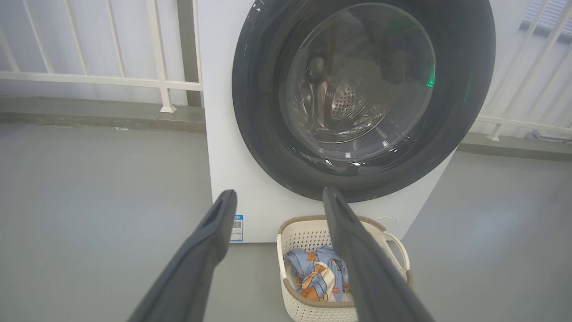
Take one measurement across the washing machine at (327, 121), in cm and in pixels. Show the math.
Real size ≈ 51.9 cm
Edge pixels: (206, 121), (473, 121)
Size in the image = 473 - 206 = 267 px
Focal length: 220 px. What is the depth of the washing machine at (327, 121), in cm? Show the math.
Depth = focal length · real size / size in the image = 220 · 51.9 / 267 = 42.8 cm
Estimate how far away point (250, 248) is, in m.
0.61
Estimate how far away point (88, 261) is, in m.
0.52
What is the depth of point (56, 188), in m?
0.72
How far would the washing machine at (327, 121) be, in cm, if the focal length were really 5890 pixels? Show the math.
Depth = focal length · real size / size in the image = 5890 · 51.9 / 267 = 1144.9 cm
